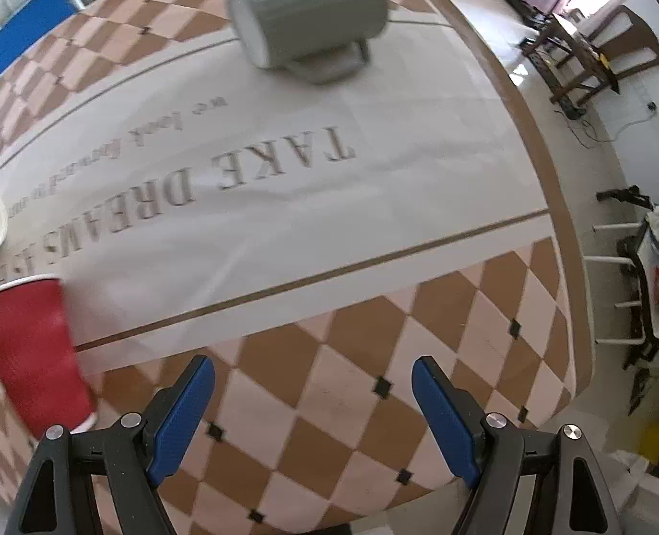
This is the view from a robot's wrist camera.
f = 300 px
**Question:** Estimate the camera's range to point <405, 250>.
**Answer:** roughly 198 millimeters

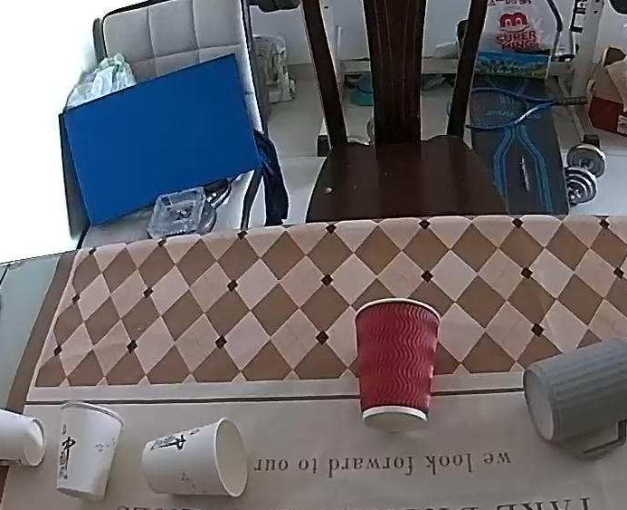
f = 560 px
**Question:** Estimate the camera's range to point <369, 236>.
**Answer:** roughly 721 millimeters

